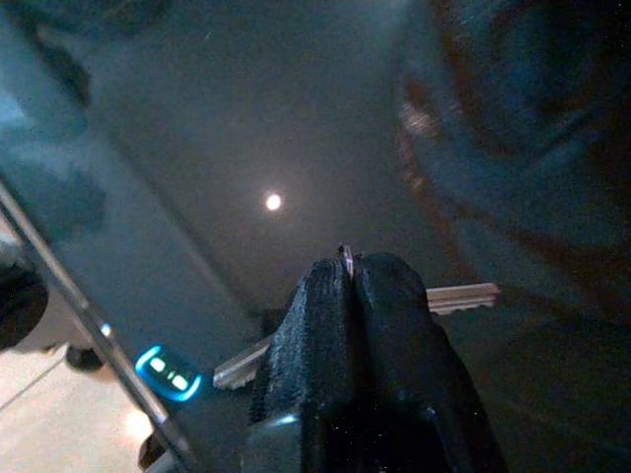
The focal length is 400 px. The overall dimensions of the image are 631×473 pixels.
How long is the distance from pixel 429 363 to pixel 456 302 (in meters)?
0.027

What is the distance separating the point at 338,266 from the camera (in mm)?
86

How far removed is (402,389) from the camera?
0.194 feet

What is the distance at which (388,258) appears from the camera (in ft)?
0.302

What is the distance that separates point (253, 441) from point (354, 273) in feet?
0.131

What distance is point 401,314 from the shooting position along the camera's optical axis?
2.84 inches

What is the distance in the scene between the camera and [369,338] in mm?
69

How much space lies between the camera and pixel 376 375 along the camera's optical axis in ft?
0.207

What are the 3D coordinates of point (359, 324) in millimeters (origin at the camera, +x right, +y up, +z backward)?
(8, -17, -73)

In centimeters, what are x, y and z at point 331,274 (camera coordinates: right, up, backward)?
(0.3, -0.8, -8.1)

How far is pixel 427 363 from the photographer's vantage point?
0.063m

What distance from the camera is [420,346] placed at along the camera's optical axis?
66 millimetres

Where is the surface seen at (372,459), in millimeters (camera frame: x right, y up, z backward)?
(8, -34, -60)

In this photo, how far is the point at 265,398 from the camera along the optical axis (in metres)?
0.062

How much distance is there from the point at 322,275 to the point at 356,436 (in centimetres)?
3.1
